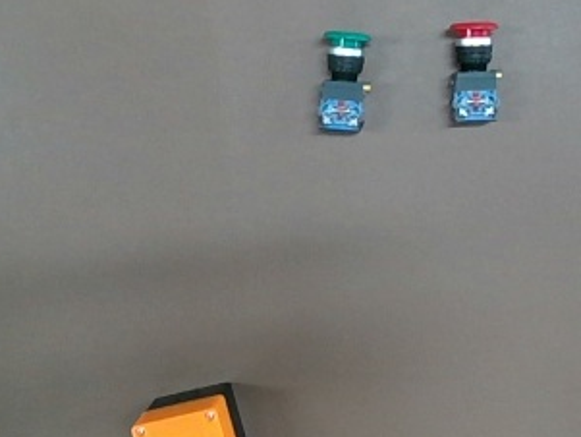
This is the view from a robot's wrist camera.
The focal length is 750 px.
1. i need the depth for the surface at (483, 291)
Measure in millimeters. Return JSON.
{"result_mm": 629}
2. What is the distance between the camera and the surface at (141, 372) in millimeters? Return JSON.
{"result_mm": 675}
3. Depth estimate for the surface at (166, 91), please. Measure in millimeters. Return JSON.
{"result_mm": 638}
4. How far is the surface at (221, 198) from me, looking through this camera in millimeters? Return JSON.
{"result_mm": 645}
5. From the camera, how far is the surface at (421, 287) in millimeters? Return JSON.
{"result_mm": 635}
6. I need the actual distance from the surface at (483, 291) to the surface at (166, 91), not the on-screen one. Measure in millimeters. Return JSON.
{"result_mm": 316}
